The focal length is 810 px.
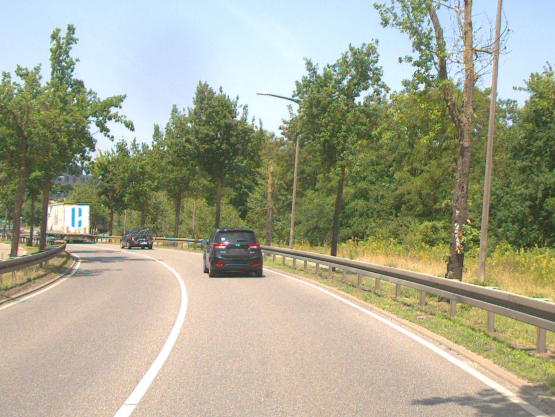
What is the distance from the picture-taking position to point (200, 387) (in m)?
8.20

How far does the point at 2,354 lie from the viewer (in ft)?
34.2

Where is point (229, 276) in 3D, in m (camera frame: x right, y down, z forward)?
(-1.60, 2.17, 27.11)

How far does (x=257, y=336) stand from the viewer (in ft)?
39.8

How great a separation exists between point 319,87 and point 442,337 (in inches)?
649

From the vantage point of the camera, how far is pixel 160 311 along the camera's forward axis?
52.5 feet

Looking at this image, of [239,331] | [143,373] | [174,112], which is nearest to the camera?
[143,373]

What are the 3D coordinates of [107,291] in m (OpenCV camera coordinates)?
(-4.44, 2.05, 21.17)

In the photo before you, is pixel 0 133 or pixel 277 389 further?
pixel 0 133

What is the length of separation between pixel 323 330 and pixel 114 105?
2530 centimetres

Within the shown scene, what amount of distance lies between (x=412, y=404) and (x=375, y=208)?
4917 cm

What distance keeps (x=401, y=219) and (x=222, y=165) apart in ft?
39.5

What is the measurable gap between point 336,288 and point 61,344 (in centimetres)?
1113

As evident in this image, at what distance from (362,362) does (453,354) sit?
1.34 m

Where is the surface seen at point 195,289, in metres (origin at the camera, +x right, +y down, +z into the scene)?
(-2.16, 2.06, 21.46)

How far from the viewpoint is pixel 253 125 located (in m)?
52.8

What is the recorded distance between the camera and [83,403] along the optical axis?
7.46 m

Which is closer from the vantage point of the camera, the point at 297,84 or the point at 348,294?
the point at 348,294

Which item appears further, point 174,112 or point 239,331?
point 174,112

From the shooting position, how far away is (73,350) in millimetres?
10856

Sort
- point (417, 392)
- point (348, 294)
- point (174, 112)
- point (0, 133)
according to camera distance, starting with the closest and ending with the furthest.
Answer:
point (417, 392), point (348, 294), point (0, 133), point (174, 112)

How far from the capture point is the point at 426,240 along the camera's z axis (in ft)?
150

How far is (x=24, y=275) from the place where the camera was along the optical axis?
2520 centimetres
